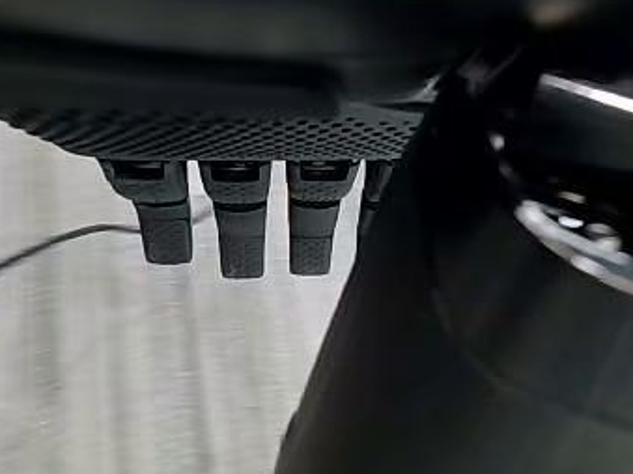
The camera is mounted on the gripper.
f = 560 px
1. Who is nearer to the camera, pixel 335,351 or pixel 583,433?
Pixel 583,433, it seems.
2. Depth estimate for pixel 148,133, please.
The depth is 9 cm.
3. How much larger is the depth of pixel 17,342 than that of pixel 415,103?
That's about 49 cm.
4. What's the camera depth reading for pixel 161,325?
The camera is 60 cm from pixel 161,325.
